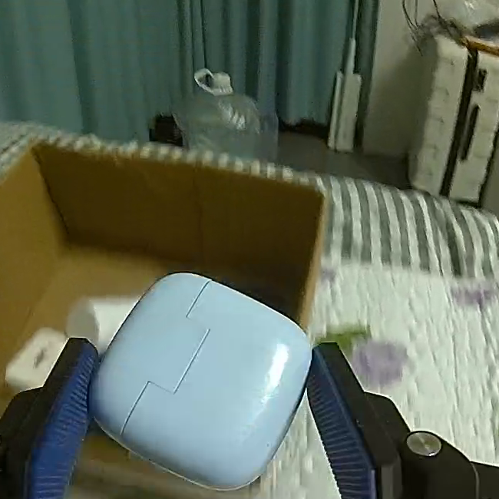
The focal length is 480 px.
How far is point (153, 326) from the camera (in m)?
0.11
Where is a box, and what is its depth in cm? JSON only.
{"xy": [190, 211], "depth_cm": 34.4}
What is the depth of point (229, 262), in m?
0.37
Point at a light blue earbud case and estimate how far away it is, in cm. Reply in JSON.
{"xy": [205, 380], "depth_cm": 10.1}
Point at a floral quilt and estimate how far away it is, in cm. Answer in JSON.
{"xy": [473, 390], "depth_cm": 27.8}
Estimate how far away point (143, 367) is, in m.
0.10
